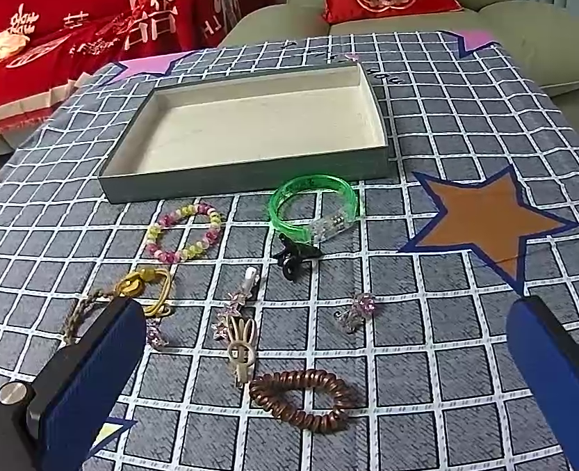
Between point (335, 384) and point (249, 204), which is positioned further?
point (249, 204)

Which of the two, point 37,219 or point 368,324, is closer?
point 368,324

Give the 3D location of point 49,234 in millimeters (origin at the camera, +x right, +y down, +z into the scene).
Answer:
(-253, 6, 399)

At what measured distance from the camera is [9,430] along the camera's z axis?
0.189 ft

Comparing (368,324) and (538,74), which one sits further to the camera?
(538,74)

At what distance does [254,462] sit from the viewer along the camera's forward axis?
22.5 cm

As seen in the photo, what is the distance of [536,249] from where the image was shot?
11.80 inches

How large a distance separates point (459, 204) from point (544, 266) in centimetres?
9.5

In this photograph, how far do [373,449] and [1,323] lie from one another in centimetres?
32.3

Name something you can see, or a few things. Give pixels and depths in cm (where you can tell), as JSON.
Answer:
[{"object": "green translucent bangle", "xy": [313, 199]}, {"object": "shallow grey-green rectangular tray", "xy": [142, 180], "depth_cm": 39.6}]

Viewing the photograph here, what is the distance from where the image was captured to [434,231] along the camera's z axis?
33.4 centimetres

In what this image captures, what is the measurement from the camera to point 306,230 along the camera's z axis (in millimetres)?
339

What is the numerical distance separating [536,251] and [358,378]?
0.573 feet

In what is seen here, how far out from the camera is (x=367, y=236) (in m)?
0.338

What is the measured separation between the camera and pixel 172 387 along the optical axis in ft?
0.874

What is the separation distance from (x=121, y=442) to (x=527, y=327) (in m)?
0.249

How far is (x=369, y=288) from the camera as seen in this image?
30.3 cm

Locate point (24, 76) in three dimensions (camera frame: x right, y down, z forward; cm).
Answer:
(-93.8, -51.1, 120.7)
